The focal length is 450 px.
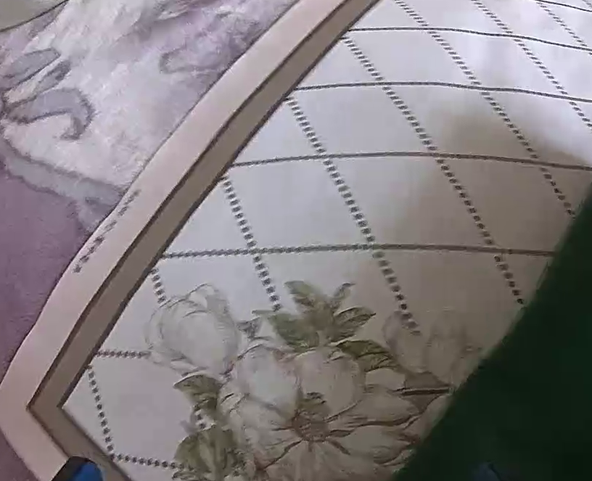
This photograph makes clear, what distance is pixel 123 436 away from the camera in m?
0.190

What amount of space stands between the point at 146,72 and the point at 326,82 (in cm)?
13.8

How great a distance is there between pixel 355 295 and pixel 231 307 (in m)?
0.059

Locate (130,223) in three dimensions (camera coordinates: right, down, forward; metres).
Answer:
(-0.094, -0.012, 0.243)

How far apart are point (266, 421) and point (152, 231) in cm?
12.1

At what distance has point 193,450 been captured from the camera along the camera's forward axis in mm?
181

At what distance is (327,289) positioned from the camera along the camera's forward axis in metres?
0.204

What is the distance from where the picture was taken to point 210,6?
33.1cm

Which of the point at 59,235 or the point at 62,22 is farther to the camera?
the point at 62,22

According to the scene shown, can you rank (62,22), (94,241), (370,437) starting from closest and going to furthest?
(370,437), (94,241), (62,22)

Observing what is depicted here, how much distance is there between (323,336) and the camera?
195 mm

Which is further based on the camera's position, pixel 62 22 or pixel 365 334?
pixel 62 22

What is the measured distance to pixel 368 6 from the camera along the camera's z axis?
0.295 m

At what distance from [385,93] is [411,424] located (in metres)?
0.184

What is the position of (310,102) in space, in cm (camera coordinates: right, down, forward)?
(0.9, -8.3, 25.7)

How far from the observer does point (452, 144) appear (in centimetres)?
22.9

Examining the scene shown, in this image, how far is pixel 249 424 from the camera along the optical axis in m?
0.182

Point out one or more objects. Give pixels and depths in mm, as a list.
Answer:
- patterned bedspread [353, 142]: 239 mm
